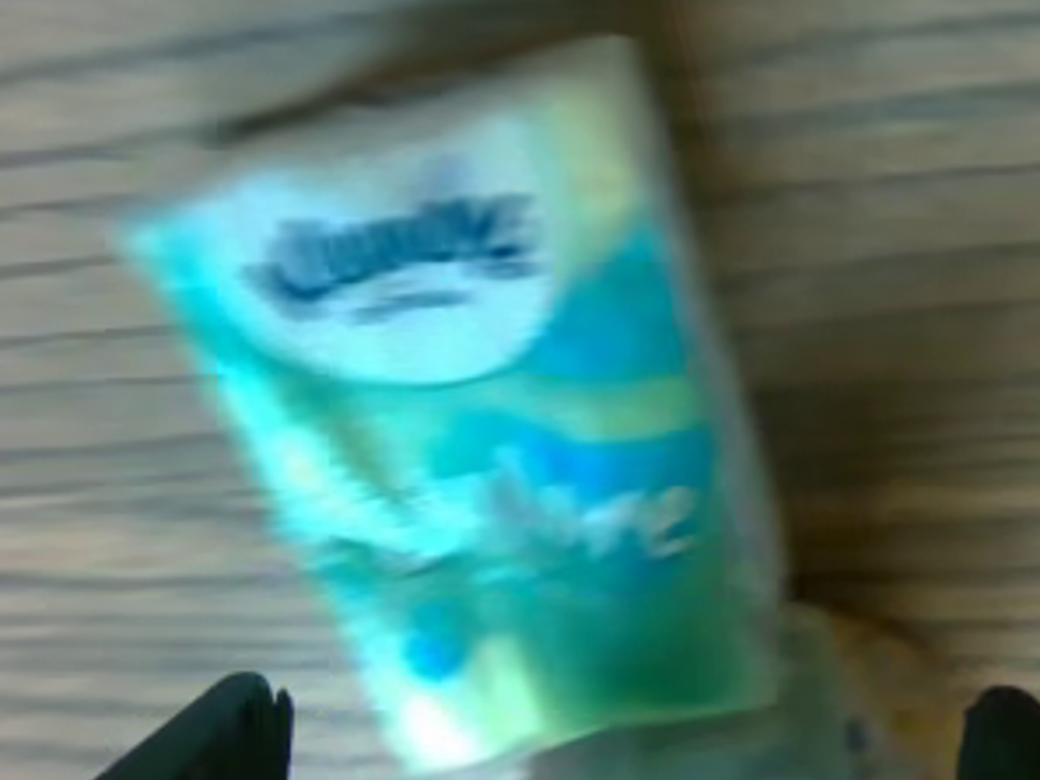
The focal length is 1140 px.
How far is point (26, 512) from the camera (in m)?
0.148
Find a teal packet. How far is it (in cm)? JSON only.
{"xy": [421, 267], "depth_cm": 10.6}
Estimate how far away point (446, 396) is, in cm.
11.2
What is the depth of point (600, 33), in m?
0.123
